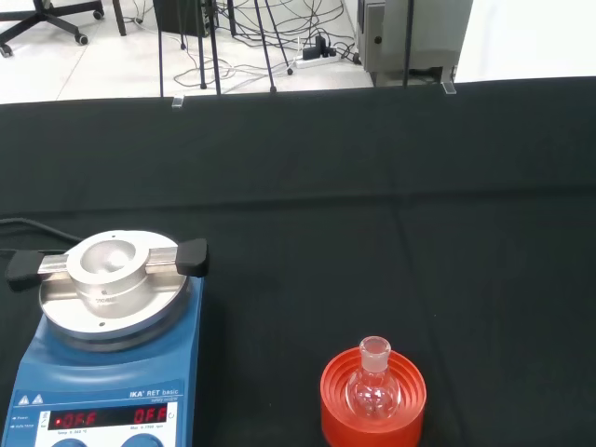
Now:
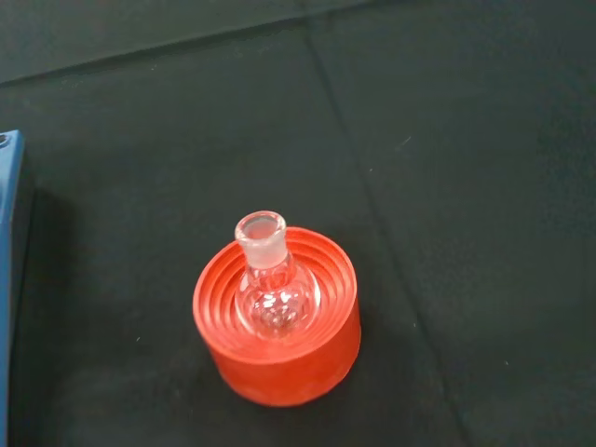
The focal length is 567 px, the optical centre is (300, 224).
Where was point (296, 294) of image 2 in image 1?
[384, 393]
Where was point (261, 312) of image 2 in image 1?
[362, 399]
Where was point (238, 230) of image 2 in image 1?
[362, 344]
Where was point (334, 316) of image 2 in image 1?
[409, 411]
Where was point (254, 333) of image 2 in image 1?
[354, 413]
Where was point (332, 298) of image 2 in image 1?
[408, 400]
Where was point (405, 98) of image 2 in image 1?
[463, 268]
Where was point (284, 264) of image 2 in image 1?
[383, 372]
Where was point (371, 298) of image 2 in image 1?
[429, 406]
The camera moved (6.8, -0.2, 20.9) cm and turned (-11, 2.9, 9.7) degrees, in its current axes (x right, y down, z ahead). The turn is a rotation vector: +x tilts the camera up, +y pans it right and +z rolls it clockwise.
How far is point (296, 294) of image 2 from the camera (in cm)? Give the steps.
In image 1: (384, 393)
Lens distortion: small
Corrected for the turn = (384, 393) rotated by (11, -2.9, -9.7) degrees = (370, 266)
Parallax in x = 370 - 296 = 74 px
Pixels from centre = 370 - 300 = 70 px
Depth = (focal length × move right - pixels from centre × move ahead) / parallax = (567 × 6.8 - 70 × 20.9) / 74 = (3855.6 - 1463) / 74 = 2392.6 / 74 = 32.3 cm
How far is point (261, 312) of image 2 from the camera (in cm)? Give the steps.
In image 1: (362, 399)
Lens distortion: small
Corrected for the turn = (362, 399) rotated by (11, -2.9, -9.7) degrees = (350, 275)
Parallax in x = 350 - 261 = 89 px
Pixels from centre = 350 - 300 = 50 px
Depth = (focal length × move right - pixels from centre × move ahead) / parallax = (567 × 6.8 - 50 × 20.9) / 89 = (3855.6 - 1045) / 89 = 2810.6 / 89 = 31.6 cm
